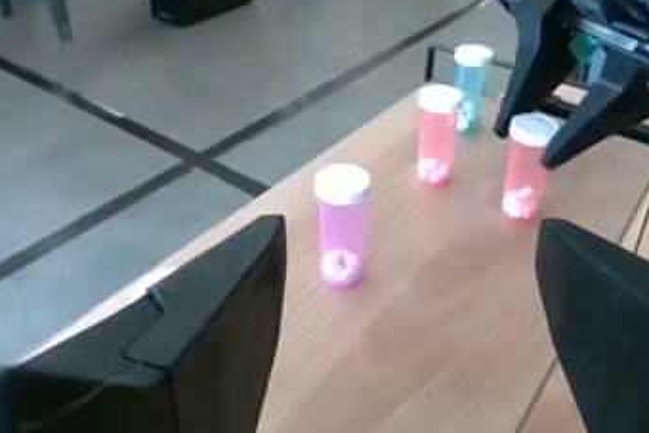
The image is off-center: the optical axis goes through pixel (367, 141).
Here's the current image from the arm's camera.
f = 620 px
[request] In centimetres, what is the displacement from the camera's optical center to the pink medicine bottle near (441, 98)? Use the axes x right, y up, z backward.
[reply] 4.6, 2.6, -37.9
